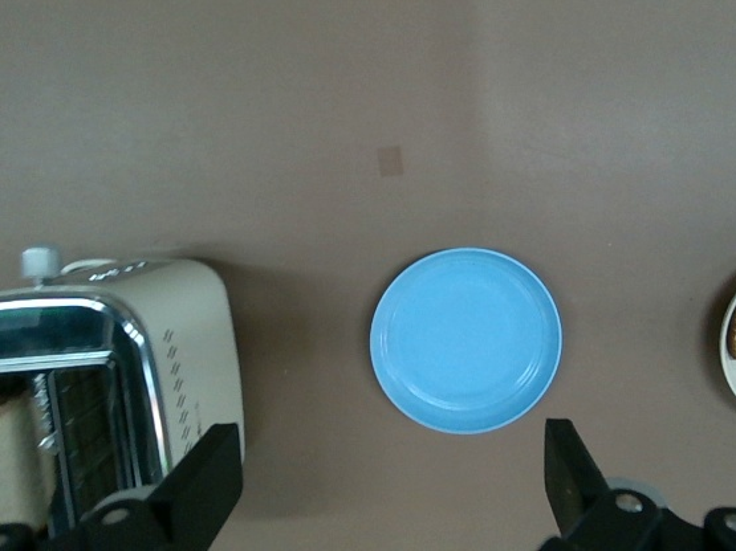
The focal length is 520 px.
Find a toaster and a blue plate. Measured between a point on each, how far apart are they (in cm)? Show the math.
Toaster: pixel (120, 362), depth: about 35.8 cm
Blue plate: pixel (467, 335), depth: about 54.5 cm
Difference in the image plane: about 25.8 cm
Depth difference = 54.5 - 35.8 = 18.7 cm
Distance = sqrt(difference in the image plane^2 + depth difference^2) = sqrt(25.8^2 + 18.7^2) = 31.9 cm
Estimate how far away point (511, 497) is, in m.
0.57
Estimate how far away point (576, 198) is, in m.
0.54
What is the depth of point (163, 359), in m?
0.38
